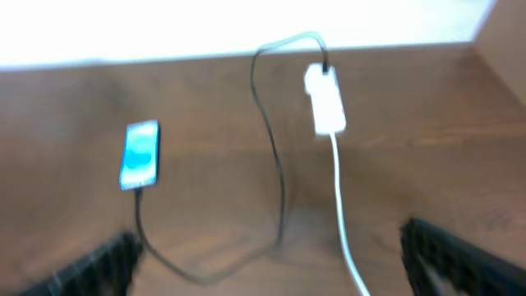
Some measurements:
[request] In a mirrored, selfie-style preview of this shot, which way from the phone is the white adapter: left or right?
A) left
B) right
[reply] A) left
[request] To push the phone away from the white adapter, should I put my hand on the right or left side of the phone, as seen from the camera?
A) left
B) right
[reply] B) right
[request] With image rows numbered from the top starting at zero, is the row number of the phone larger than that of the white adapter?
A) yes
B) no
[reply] A) yes
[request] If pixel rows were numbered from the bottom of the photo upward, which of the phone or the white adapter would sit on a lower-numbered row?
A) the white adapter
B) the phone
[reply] B) the phone
